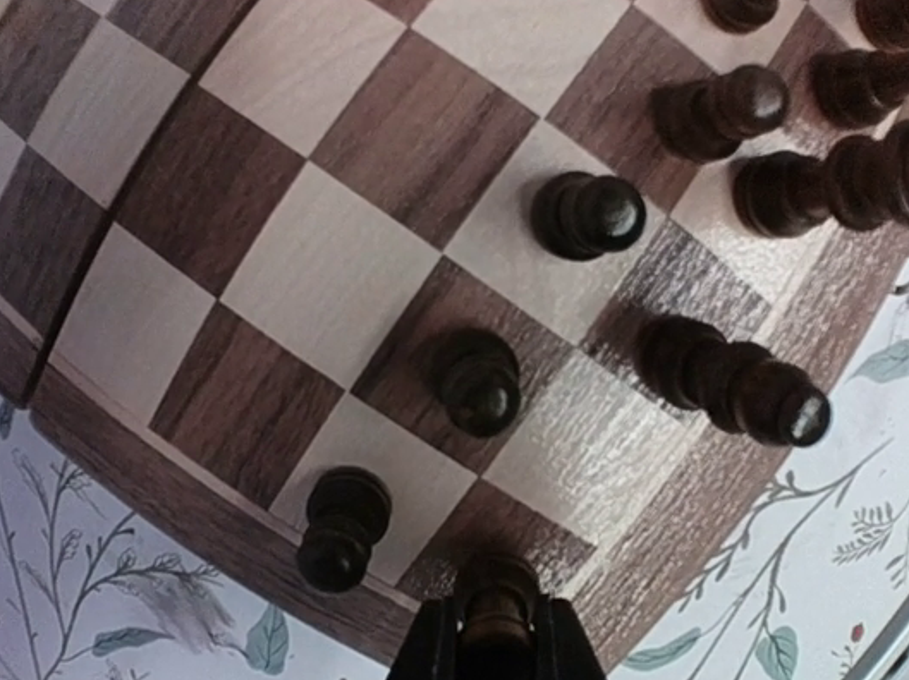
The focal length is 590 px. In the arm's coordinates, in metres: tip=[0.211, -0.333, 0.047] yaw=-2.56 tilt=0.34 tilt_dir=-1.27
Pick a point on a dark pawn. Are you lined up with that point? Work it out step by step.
Dark pawn: at (351, 502)
Going straight down, the gripper lands at: (487, 577)
Error right in the picture ≈ -0.024 m
Error up in the picture ≈ 0.020 m
Picture right, in the arm's axes = (cos(yaw), sin(yaw)) = (cos(-2.56), sin(-2.56)) = (-0.836, -0.549)
Picture up, in the arm's axes = (-sin(yaw), cos(yaw)) = (0.549, -0.836)
Move = error right * picture right + error up * picture up = -0.024 * (-0.836, -0.549) + 0.020 * (0.549, -0.836) = (0.031, -0.004) m
New position = tip + move = (0.211, -0.333) + (0.031, -0.004) = (0.242, -0.337) m
Distance to move = sqrt(0.031^2 + (-0.004)^2) = 0.031 m
Lined up (within 0.02 m)? 0.031 >= 0.02, so no
